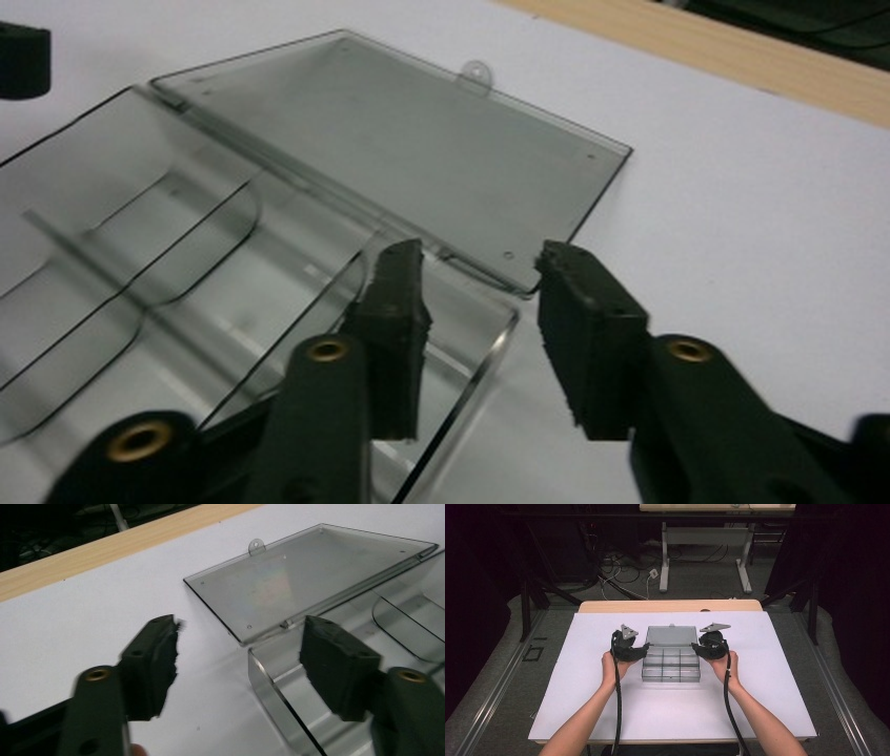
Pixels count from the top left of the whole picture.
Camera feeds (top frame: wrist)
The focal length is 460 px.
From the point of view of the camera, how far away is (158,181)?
0.216 m

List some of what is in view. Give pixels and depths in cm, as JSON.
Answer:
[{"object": "flat hinged lid", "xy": [389, 135], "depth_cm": 23.3}]

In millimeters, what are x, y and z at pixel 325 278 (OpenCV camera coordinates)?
(-48, 11, 188)

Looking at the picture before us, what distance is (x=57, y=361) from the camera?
6.63 inches

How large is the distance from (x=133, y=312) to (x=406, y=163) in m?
0.132

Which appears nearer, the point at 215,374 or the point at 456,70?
the point at 215,374

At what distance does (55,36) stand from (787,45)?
47.5 centimetres

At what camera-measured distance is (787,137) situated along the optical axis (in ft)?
0.763

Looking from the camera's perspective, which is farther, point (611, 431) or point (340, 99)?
point (340, 99)

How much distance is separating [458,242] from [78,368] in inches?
5.97

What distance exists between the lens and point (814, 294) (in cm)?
18.5

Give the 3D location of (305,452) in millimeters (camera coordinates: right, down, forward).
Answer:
(-16, 23, 52)

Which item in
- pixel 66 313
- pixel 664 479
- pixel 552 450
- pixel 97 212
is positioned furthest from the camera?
pixel 97 212

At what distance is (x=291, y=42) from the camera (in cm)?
27.6

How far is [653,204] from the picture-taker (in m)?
0.210

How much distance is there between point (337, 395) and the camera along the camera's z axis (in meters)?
0.061

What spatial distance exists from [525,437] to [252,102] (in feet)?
0.708

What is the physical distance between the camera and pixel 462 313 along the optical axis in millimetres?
175
